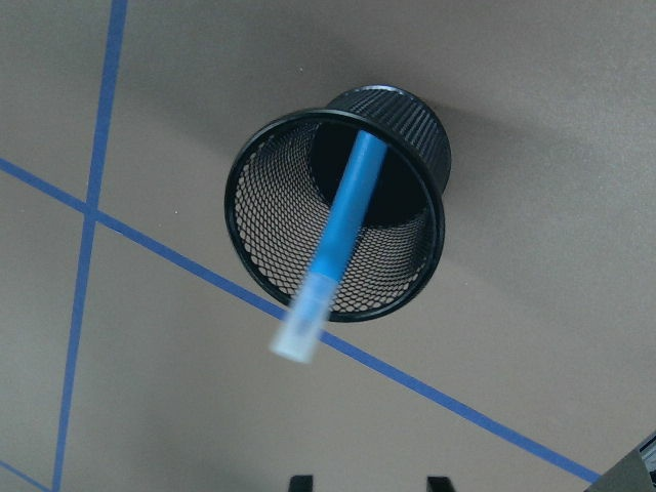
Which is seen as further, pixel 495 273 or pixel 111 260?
pixel 111 260

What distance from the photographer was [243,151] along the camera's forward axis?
195 millimetres

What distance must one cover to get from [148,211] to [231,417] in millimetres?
191

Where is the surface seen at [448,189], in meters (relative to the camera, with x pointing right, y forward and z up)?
(0.069, 0.272, 0.032)

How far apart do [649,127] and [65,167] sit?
370 mm

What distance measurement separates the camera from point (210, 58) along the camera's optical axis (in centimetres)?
28.1

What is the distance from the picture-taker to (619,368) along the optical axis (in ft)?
0.941

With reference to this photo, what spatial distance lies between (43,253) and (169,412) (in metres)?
0.176

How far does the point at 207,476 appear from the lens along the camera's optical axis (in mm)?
452

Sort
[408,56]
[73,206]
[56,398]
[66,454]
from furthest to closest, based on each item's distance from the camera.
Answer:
1. [66,454]
2. [56,398]
3. [73,206]
4. [408,56]

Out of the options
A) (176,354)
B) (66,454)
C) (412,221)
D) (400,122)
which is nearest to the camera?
(400,122)

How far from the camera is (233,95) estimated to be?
28.6cm

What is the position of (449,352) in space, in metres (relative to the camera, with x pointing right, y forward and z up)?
(0.081, 0.317, -0.072)

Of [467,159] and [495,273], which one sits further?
[495,273]

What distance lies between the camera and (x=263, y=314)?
350mm

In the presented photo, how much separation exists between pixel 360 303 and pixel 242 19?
17.2 centimetres

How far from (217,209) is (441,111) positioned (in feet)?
0.525

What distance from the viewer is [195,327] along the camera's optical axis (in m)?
0.376

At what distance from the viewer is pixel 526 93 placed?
0.789 feet

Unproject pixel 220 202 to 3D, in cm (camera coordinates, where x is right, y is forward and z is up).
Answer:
(-7.3, 32.0, 2.8)

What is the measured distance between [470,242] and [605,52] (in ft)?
0.382

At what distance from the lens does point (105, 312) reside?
0.399 meters

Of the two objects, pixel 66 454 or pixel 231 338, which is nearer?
pixel 231 338
